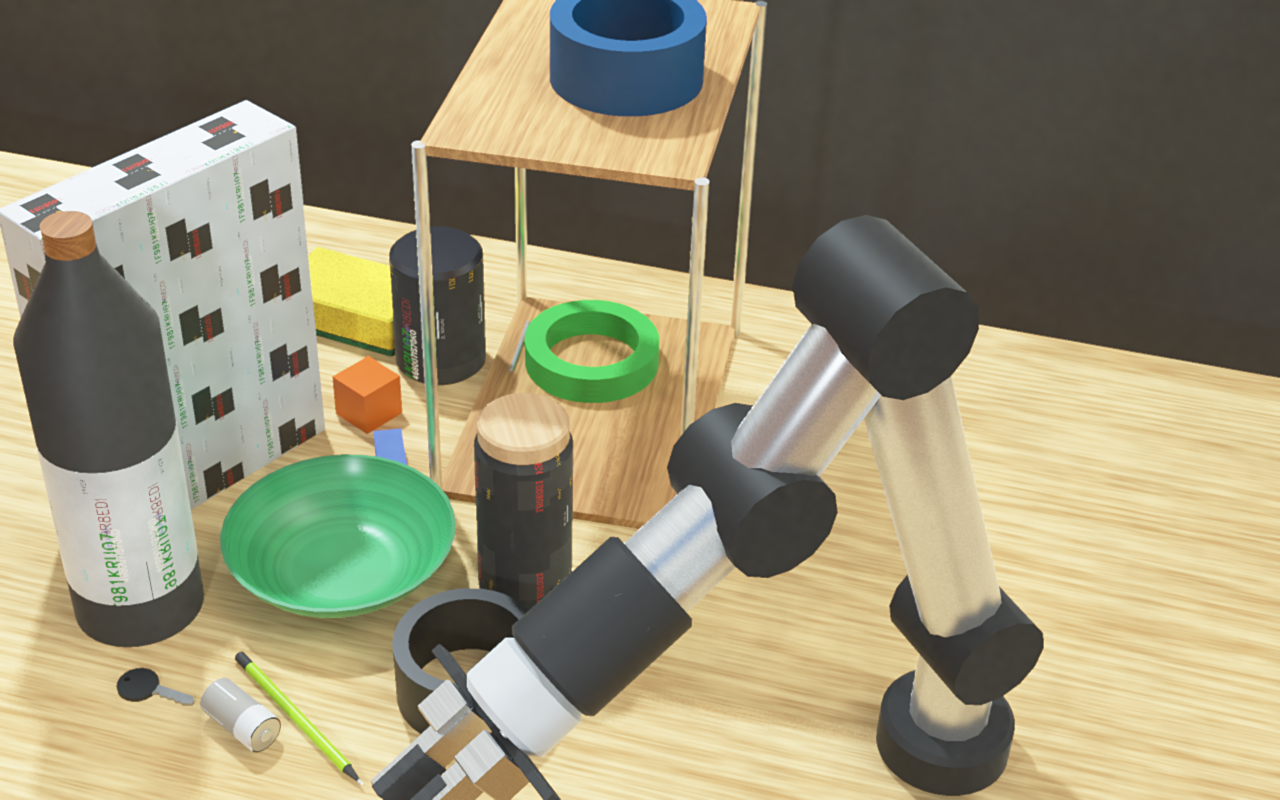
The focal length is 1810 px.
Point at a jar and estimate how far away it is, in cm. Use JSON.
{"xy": [523, 496], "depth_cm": 118.8}
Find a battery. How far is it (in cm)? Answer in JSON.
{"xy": [240, 714], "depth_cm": 115.0}
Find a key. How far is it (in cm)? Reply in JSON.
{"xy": [148, 687], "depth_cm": 119.3}
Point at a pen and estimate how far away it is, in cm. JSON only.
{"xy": [297, 716], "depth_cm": 117.2}
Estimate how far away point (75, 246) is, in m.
1.062
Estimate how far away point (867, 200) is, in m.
1.673
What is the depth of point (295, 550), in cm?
130.0
